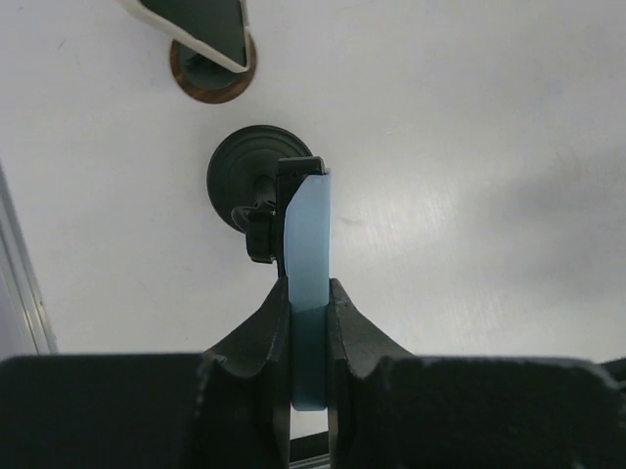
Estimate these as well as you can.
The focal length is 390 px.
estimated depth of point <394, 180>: 41 centimeters
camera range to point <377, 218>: 42 centimeters
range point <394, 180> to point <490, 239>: 12 centimeters
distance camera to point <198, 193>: 42 centimeters
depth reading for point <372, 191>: 42 centimeters
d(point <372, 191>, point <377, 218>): 3 centimeters
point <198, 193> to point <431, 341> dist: 31 centimeters
